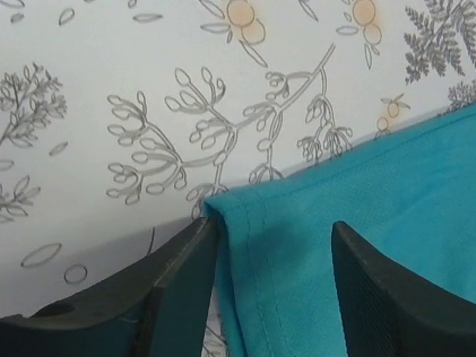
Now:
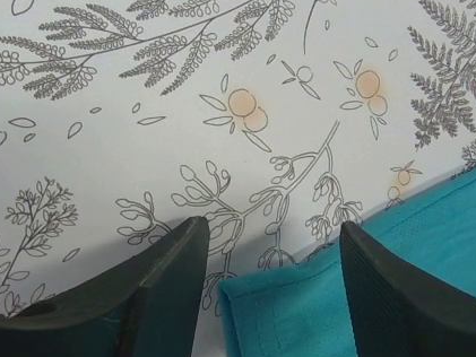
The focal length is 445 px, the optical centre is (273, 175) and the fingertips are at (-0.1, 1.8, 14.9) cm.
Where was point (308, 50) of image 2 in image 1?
out of view
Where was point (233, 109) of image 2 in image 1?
[231, 17]
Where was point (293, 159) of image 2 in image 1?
[288, 77]
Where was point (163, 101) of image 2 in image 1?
out of view
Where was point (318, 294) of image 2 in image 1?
[306, 211]
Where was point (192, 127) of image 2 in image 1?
[189, 30]
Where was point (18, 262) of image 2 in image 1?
[2, 150]
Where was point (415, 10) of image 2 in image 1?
out of view
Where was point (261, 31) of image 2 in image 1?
out of view
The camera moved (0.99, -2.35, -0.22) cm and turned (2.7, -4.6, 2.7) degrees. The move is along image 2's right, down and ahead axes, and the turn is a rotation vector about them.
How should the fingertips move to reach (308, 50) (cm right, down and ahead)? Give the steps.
Match in image 1: out of view, so can't triangulate
Depth ≈ 17.4 cm
Right of the camera = (x - centre x) * depth / focal length = (308 - 273) * 17.4 / 445 = 1.4 cm
Down from the camera = (y - centre y) * depth / focal length = (50 - 175) * 17.4 / 445 = -4.9 cm
From the fingertips = (right, down, depth) - fingertips = (1.4, -4.9, 17.4) - (-0.1, 1.8, 14.9) = (1.5, -6.7, 2.5) cm
Between the fingers? no
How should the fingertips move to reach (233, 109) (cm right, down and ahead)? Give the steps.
Match in image 1: (231, 17)
Lens distortion: small
Without the rotation = (231, 17) rotated by (-2.7, 4.6, -2.7) degrees = (260, 42)
Disparity in y = 42 - 109 = -67 px
Pixels from centre = 42 - 175 = -133 px
Depth = (focal length * move down - pixels from centre * move ahead) / disparity = (445 * (-2.35) - (-133) * (-0.22)) / (-67) = (-1045.75 - 29.26) / (-67) = -1075.01 / (-67) = 16.0 cm
Right of the camera = (x - centre x) * depth / focal length = (233 - 273) * 16.0 / 445 = -1.4 cm
Down from the camera = (y - centre y) * depth / focal length = (109 - 175) * 16.0 / 445 = -2.4 cm
From the fingertips = (right, down, depth) - fingertips = (-1.4, -2.4, 16.0) - (-0.1, 1.8, 14.9) = (-1.3, -4.2, 1.1) cm
Between the fingers? no
